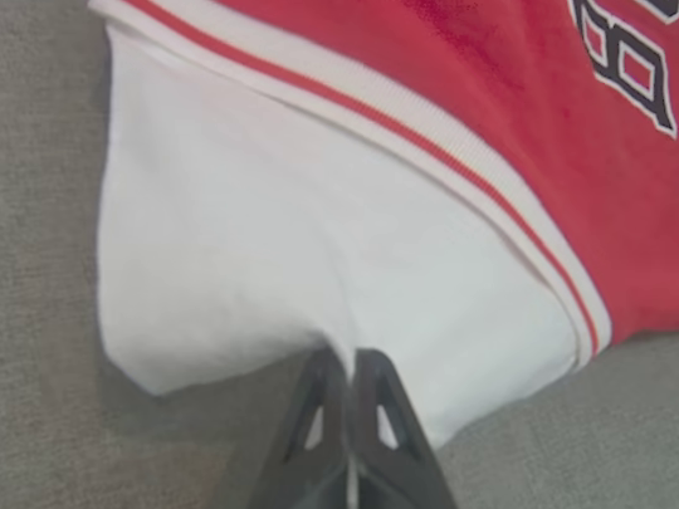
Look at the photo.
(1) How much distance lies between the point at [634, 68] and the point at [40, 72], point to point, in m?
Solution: Around 0.18 m.
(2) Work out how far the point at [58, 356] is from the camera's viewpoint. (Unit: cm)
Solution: Around 13 cm.
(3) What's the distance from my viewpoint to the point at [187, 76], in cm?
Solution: Around 15 cm.
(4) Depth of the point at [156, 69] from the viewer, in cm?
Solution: Around 14 cm.
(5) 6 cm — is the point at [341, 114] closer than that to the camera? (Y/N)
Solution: N.
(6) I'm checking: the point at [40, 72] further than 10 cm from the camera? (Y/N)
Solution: Y.
